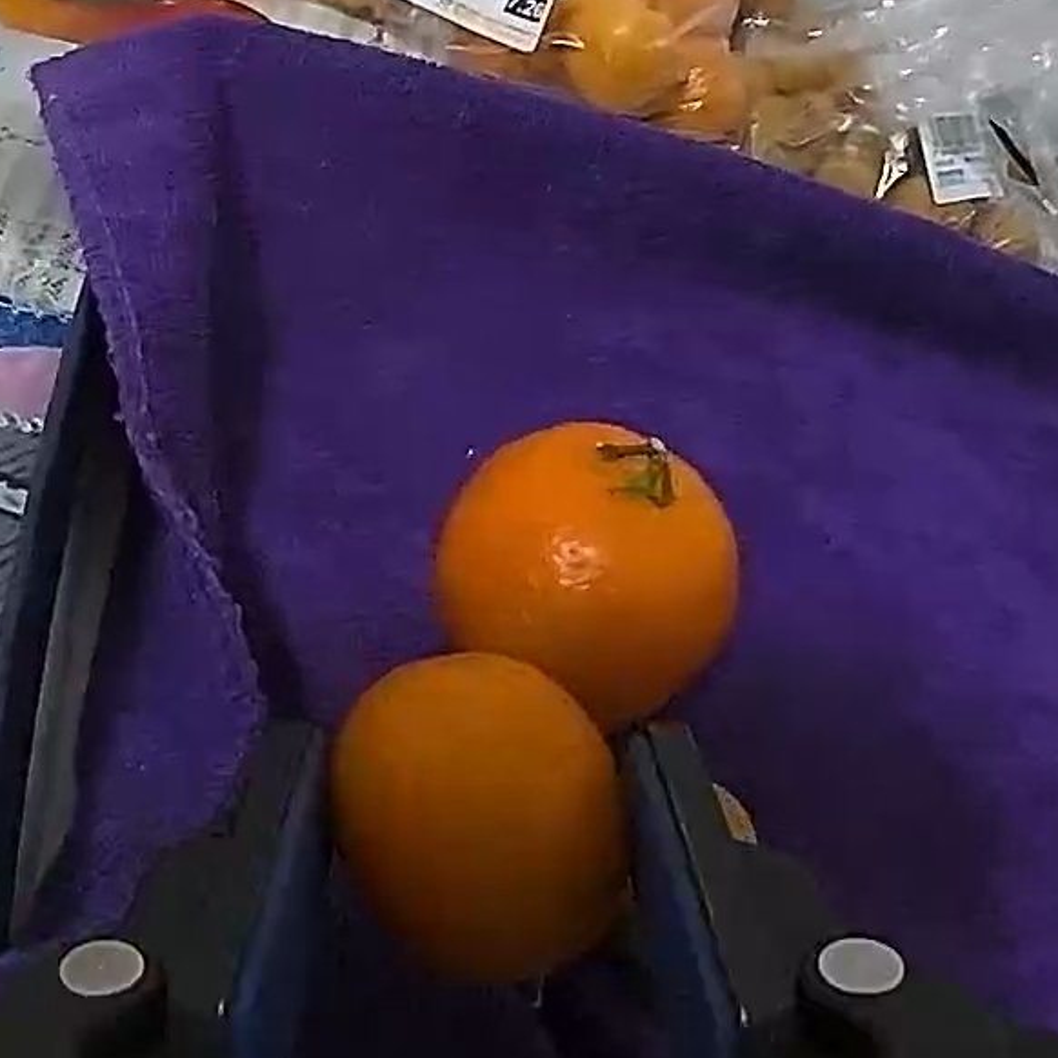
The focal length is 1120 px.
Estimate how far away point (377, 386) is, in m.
0.20
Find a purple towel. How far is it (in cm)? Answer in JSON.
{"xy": [769, 337], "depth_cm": 24.9}
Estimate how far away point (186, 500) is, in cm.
13.8
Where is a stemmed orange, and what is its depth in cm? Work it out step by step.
Position in the image: (584, 569)
Edges: (457, 493), (726, 637)
Span in pixels = sqrt((726 - 457)^2 + (637 - 493)^2) = 305 px
Real span: about 4.2 cm
Depth = focal length * real span / span in pixels = 1120 * 4.2 / 305 = 15.4 cm
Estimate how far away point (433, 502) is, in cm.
18.2
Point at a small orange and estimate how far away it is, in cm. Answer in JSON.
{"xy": [477, 846], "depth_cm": 10.5}
